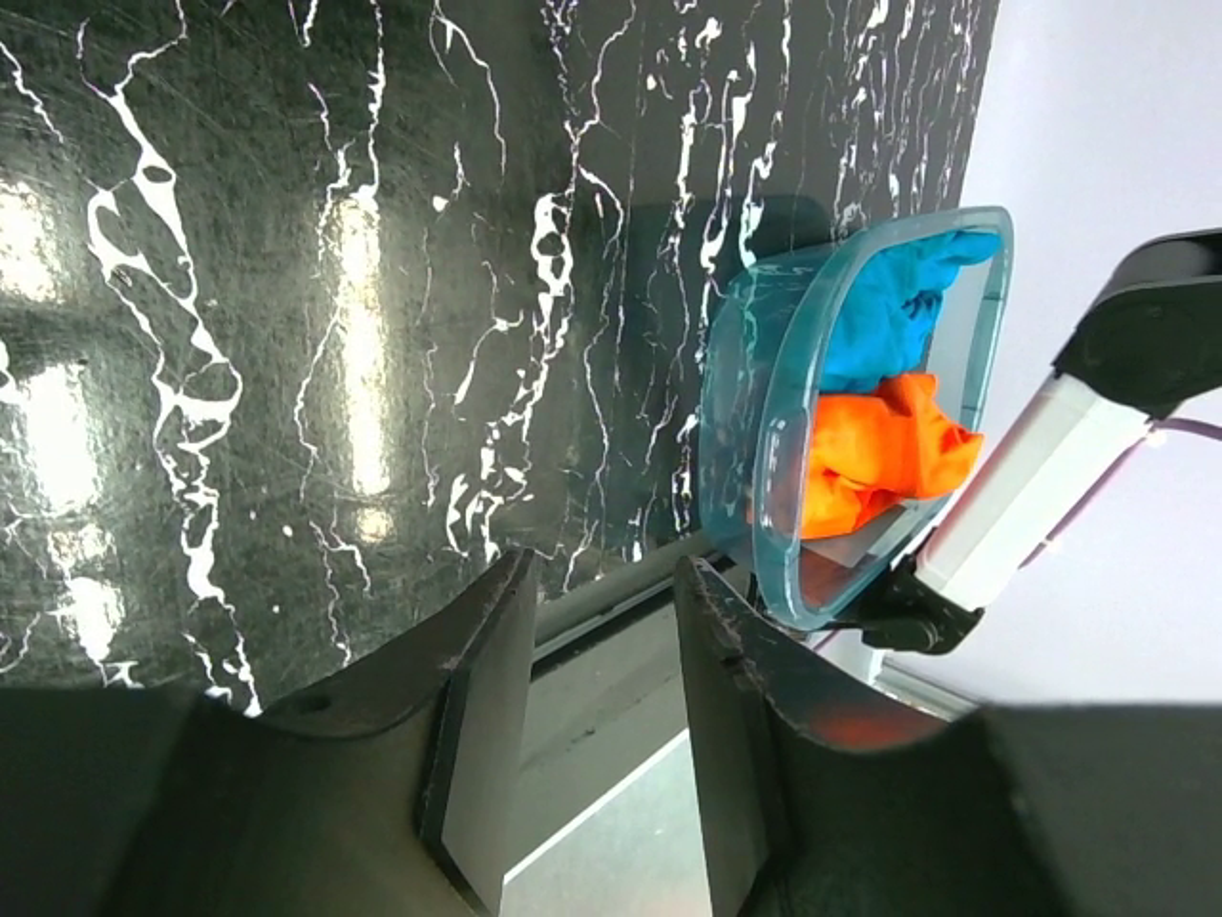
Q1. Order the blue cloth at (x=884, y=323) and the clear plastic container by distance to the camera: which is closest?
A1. The clear plastic container

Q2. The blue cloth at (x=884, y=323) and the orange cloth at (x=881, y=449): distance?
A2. About 94 millimeters

